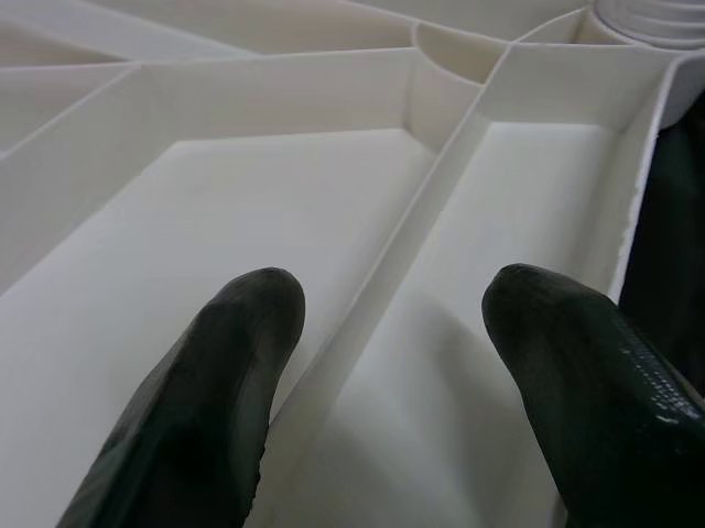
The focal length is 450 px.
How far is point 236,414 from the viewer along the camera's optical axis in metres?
0.063

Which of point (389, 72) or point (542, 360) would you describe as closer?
point (542, 360)

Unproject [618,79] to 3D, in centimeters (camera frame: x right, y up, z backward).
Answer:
(9.7, 6.7, -16.6)

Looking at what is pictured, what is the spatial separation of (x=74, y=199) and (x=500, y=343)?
0.568 ft

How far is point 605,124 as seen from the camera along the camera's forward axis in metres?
0.180

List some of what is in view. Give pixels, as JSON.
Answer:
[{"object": "white rib", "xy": [375, 298]}]

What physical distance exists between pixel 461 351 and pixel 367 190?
0.280ft

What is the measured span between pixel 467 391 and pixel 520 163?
0.332ft

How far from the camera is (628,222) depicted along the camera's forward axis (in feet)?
0.416

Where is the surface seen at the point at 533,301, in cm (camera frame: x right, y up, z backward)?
(3.2, -0.7, -8.2)

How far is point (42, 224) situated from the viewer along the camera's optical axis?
171mm

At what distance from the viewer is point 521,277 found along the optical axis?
0.296 ft

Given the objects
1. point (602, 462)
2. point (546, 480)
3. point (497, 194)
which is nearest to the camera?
point (602, 462)

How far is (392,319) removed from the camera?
0.133 m

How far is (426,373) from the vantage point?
12.0cm

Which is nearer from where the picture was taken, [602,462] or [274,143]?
[602,462]

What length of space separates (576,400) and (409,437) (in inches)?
2.11

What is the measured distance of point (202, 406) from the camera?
0.059 m
